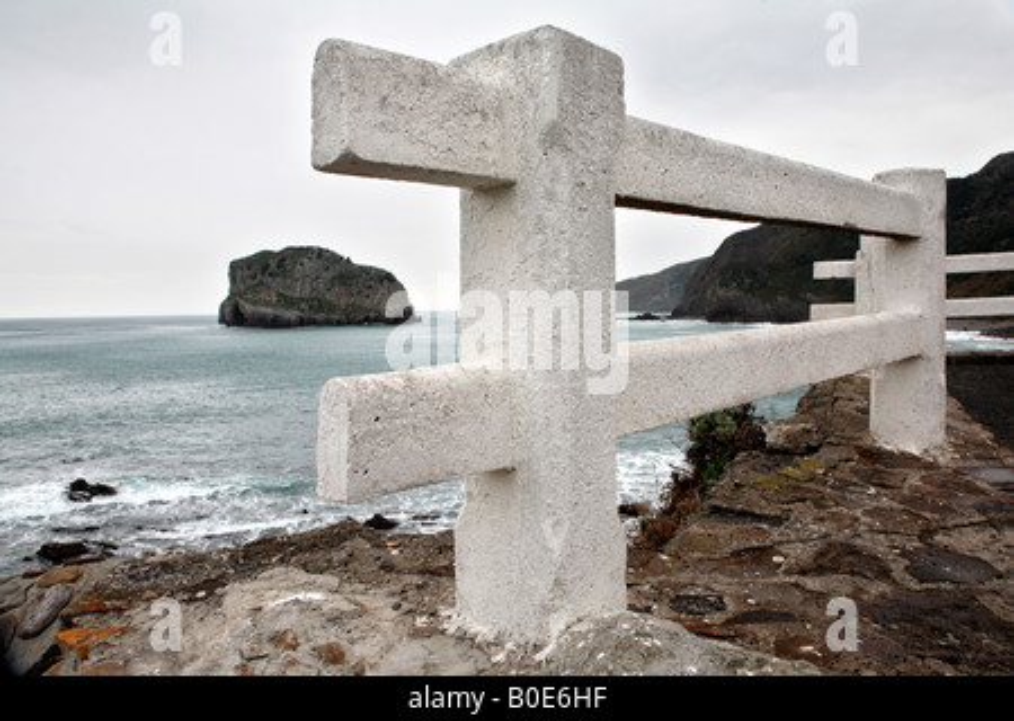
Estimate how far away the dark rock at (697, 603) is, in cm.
266.6
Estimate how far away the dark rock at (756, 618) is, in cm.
253.3
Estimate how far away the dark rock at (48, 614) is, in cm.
352.4
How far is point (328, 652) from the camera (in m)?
2.11
